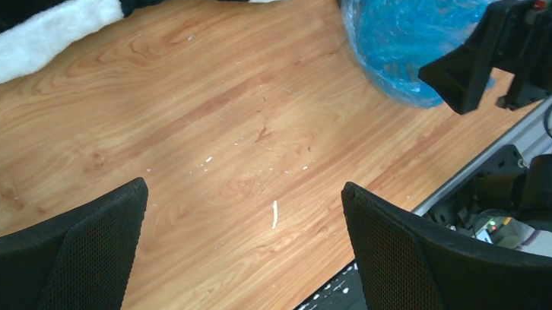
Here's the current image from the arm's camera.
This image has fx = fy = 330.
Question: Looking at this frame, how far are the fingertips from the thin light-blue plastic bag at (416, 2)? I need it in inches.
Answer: 16.9 inches

